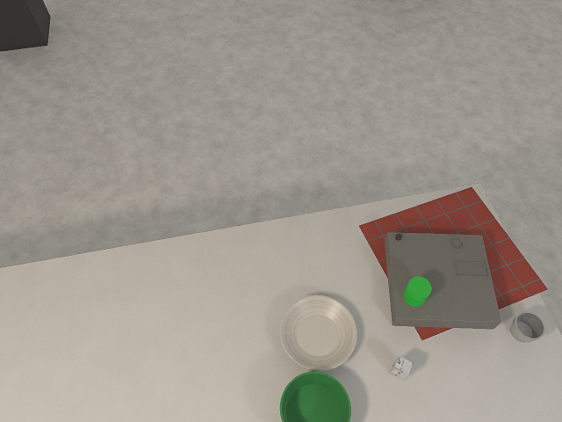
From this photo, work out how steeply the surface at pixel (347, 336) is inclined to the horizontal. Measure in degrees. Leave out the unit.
35

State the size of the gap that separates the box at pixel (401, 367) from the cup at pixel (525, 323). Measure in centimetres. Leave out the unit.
21.6

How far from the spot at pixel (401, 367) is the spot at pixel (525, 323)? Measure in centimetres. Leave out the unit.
28.6

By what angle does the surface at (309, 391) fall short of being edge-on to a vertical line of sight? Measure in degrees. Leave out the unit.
90

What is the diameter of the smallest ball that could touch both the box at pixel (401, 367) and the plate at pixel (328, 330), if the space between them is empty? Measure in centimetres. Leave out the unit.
7.6

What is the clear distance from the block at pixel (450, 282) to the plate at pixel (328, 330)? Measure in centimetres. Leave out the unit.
7.5

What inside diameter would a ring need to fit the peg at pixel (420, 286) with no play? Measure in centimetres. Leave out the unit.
4.2

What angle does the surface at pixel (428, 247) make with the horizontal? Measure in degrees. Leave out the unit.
0

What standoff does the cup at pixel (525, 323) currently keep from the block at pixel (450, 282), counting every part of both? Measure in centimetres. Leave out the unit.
2.6

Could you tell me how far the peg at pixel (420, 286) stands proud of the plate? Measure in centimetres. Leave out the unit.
4.4

